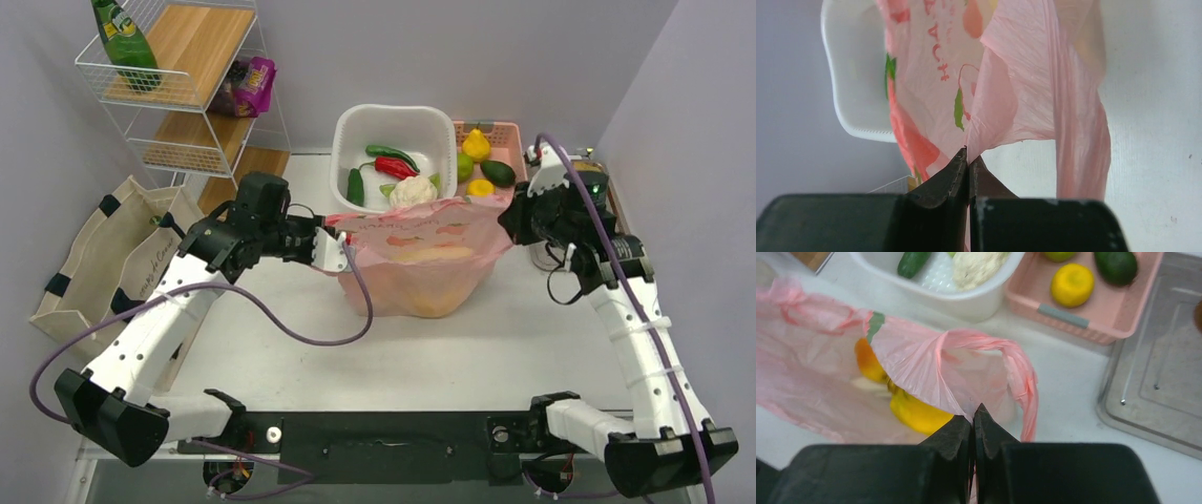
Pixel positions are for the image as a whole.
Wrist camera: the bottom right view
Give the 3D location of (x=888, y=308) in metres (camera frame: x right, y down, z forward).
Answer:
(-0.192, -0.150, 0.493)

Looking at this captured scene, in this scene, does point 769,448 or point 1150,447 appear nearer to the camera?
point 1150,447

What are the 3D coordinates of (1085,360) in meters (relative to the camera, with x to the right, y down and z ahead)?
(0.199, -0.032, 0.419)

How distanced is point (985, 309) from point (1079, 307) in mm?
181

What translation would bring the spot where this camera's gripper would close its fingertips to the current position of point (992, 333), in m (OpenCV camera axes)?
(0.033, -0.105, 0.303)

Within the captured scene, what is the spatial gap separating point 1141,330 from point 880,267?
1.620 ft

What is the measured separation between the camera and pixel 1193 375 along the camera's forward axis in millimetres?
390

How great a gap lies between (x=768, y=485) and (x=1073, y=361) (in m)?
0.644

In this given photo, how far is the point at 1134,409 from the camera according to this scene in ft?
1.282

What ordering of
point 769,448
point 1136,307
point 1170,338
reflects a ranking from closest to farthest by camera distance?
point 1136,307
point 1170,338
point 769,448

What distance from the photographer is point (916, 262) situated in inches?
18.30

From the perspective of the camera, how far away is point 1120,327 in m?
0.381

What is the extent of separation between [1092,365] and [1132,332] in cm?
9.4

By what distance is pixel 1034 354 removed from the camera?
0.434m

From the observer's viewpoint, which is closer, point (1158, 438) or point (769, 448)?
point (1158, 438)

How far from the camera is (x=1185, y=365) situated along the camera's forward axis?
395mm

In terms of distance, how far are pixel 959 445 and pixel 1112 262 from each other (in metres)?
0.462

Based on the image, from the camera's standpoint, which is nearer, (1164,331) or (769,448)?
(1164,331)

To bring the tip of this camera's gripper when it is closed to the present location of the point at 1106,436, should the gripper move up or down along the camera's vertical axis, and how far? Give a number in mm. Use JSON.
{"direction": "down", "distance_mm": 83}

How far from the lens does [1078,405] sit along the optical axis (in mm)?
406

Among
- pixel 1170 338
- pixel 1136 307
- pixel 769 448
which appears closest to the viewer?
pixel 1136 307

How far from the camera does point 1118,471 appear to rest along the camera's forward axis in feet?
0.102

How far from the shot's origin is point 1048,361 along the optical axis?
427mm

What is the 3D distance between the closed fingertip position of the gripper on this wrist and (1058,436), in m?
0.303

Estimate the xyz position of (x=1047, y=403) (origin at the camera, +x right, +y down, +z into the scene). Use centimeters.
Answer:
(12.7, 4.7, 41.4)

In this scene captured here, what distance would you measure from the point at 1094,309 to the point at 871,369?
1.380 ft

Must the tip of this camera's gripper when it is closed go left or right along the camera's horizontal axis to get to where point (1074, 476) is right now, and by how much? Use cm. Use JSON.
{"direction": "right", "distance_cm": 1.6}
